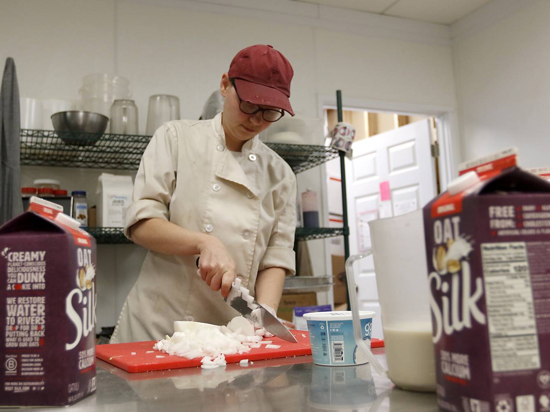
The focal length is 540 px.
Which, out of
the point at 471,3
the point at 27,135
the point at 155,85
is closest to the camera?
the point at 27,135

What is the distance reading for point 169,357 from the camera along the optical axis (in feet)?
2.98

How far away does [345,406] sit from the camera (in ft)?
1.81

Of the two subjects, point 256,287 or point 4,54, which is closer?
point 256,287

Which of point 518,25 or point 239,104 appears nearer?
point 239,104

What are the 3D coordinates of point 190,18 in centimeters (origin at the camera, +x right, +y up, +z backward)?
(-45, 101, -289)

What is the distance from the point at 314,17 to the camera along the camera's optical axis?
3.17 m

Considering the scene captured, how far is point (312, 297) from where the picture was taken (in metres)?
2.67

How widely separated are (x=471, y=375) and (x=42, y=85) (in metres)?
2.56

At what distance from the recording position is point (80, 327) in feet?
1.83

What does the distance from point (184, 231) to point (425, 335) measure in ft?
2.84

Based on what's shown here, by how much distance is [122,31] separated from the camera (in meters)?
2.74

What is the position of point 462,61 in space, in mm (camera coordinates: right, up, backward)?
(1211, 933, -3505)

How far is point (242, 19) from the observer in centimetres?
301

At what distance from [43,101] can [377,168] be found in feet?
8.10

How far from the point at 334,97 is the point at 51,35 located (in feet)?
5.05

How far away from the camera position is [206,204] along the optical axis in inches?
58.9

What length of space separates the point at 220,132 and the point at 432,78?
2319mm

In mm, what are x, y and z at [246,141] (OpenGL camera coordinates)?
(-86, 193, -1611)

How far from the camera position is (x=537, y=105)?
9.93 feet

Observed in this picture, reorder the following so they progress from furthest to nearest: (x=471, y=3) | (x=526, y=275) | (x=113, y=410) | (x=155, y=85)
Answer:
(x=471, y=3) → (x=155, y=85) → (x=113, y=410) → (x=526, y=275)

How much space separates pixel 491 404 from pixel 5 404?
0.46 m

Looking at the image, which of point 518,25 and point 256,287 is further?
point 518,25
